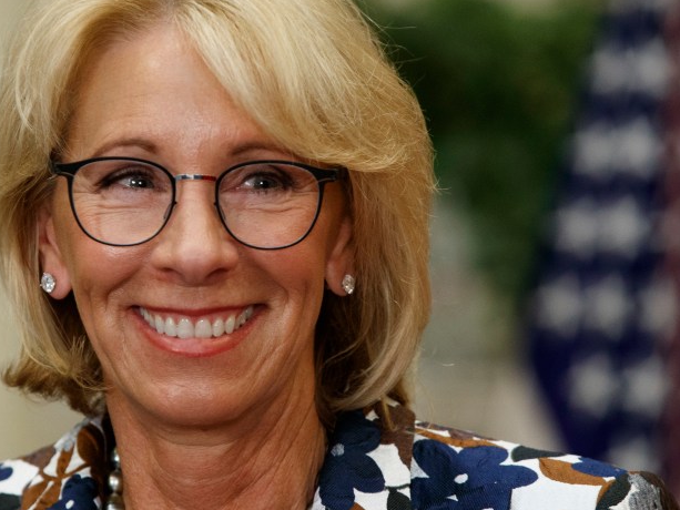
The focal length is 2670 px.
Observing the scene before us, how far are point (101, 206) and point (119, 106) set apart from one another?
0.45ft

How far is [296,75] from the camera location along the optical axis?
322 centimetres

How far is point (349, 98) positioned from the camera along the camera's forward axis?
11.0 feet

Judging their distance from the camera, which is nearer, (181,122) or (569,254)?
(181,122)

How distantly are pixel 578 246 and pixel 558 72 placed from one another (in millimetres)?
1398

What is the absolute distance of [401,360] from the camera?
12.4ft

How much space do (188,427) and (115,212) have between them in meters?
0.31

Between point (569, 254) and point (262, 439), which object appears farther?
point (569, 254)

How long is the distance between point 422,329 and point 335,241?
31cm

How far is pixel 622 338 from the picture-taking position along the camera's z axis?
7135 millimetres

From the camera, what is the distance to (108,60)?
11.1 ft

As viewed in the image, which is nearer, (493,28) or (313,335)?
(313,335)

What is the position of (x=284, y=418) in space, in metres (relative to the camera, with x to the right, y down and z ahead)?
(-0.07, 0.22, 3.59)

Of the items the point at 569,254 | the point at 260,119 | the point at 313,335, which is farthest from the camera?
the point at 569,254

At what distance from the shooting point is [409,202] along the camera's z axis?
142 inches

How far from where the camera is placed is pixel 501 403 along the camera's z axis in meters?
7.98

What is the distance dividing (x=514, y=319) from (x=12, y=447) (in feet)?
5.49

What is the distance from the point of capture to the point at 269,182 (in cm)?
332

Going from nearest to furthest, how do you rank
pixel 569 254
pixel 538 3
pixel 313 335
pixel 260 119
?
1. pixel 260 119
2. pixel 313 335
3. pixel 569 254
4. pixel 538 3

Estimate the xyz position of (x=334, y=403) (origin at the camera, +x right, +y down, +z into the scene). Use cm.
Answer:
(-1, 21, 378)

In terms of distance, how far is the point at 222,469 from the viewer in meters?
3.51

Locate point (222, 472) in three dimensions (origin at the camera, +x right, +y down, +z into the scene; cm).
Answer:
(-15, 29, 352)

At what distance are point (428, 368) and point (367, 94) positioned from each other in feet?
17.5
